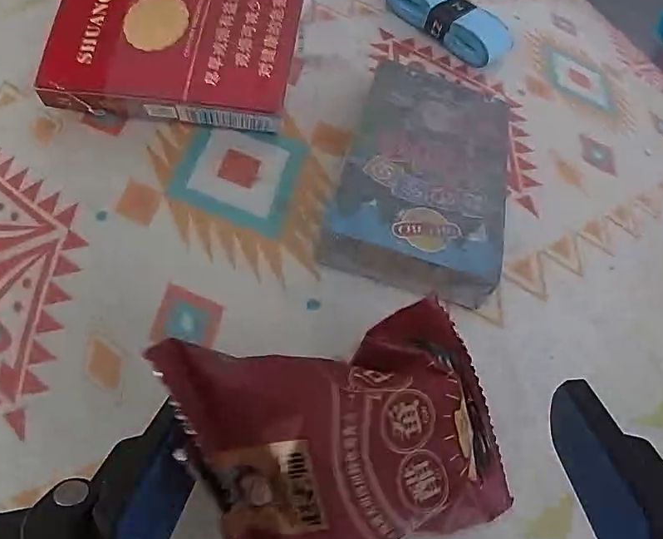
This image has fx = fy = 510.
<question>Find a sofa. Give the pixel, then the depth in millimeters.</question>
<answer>Not in the image</answer>
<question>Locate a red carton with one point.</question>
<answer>174,38</answer>
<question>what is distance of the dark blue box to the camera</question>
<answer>157 mm</answer>
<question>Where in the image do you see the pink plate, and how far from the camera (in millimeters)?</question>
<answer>Pink plate not found</answer>
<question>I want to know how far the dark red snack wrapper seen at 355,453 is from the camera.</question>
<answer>99 mm</answer>
